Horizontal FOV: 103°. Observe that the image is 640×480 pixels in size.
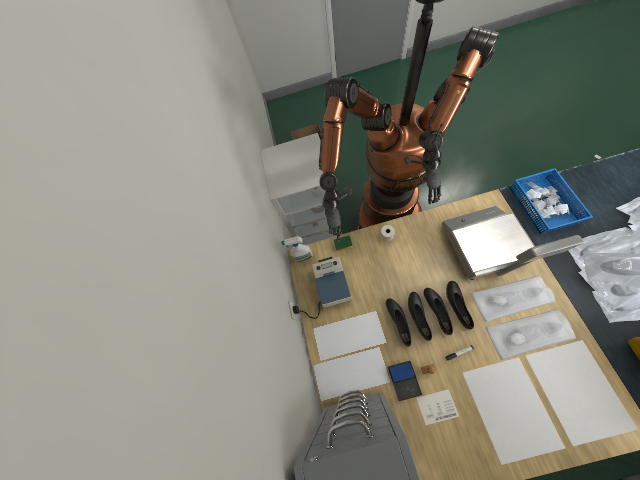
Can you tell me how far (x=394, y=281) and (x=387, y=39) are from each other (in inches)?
111.89

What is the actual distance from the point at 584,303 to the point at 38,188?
181.8 cm

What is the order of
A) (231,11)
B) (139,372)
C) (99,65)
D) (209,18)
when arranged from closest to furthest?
(139,372), (99,65), (209,18), (231,11)

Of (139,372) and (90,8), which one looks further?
(90,8)

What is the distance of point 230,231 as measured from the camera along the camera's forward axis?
0.738 m

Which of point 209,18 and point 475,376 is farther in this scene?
point 209,18

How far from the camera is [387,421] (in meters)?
0.751

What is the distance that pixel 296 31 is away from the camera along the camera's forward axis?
2.526 meters

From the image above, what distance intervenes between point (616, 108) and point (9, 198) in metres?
3.952

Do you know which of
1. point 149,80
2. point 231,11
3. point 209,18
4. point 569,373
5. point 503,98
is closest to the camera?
point 149,80

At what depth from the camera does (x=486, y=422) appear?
3.561 ft

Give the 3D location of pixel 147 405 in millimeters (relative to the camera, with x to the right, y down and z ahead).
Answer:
(-205, 197, 306)

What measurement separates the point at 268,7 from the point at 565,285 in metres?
3.025

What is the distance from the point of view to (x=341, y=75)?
10.015ft

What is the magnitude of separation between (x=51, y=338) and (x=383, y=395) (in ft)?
3.794

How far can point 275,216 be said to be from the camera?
5.067ft

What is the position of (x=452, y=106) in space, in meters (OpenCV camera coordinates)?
(0.449, -0.452, 0.869)

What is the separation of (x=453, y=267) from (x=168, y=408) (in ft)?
4.417

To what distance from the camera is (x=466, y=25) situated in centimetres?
288.8

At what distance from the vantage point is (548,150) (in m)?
2.349

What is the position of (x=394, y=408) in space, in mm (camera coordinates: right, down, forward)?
(333, 753, 1147)

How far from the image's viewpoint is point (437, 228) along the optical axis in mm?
1429
